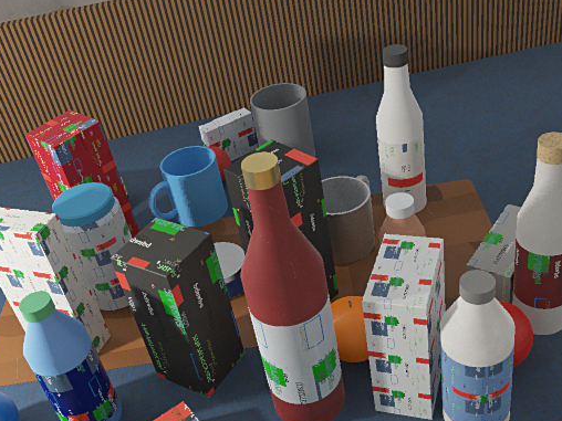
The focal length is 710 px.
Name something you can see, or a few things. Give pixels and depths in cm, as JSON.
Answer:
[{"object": "box", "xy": [231, 134], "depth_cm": 114.1}, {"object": "bottle", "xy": [289, 304], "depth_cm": 61.9}, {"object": "mug", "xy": [353, 223], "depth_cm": 88.3}]

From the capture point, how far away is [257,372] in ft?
2.602

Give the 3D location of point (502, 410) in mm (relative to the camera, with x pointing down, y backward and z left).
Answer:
(189, -662, -210)

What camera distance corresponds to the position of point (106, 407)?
749 millimetres

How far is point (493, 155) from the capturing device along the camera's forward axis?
1059 millimetres

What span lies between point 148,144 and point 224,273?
44.5 cm

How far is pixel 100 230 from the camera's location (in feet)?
2.756

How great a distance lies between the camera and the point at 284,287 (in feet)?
2.005

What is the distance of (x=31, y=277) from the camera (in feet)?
2.604

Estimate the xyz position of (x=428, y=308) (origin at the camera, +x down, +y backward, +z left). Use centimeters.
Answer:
(8.8, -62.7, -13.1)

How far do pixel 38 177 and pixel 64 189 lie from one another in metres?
0.332

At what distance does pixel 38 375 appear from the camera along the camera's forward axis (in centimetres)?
70.2

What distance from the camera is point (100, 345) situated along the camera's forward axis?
0.860m

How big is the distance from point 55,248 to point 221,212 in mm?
313
